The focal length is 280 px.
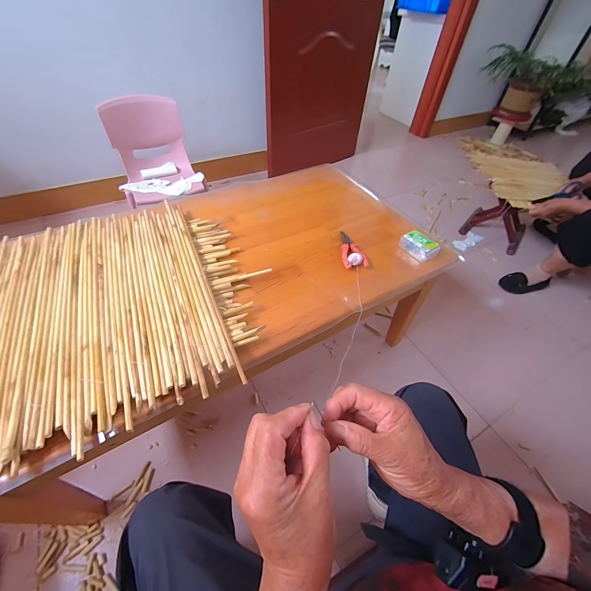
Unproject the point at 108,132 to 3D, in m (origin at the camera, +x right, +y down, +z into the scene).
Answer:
(-0.717, -0.624, 1.076)

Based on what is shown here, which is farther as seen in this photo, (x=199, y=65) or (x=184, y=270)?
(x=199, y=65)

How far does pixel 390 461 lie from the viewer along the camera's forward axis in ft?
0.73

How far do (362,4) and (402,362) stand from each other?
1.58 metres

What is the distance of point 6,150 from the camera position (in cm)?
122.6

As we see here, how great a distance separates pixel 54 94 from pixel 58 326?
4.320 feet

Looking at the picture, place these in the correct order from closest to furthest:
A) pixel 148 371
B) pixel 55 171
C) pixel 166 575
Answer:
pixel 166 575, pixel 148 371, pixel 55 171

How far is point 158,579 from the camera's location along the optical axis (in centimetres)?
33.1

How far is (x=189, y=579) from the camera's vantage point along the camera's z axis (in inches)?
12.95

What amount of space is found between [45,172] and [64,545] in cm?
149.7

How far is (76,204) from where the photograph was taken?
1438 millimetres

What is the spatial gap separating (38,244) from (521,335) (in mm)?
1550

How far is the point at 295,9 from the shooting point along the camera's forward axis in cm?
113.5

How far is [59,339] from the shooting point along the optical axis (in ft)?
1.60

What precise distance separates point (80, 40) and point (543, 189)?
78.50 inches

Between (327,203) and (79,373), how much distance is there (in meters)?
0.73

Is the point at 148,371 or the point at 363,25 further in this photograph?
the point at 363,25

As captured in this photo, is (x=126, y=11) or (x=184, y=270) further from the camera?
(x=126, y=11)

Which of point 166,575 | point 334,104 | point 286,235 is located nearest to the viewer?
point 166,575

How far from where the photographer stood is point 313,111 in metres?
1.53

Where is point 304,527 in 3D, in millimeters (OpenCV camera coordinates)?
(5, 148, 179)

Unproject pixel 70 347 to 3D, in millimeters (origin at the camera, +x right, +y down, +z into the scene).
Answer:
(-384, 89, 479)

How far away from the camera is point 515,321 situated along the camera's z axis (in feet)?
3.64
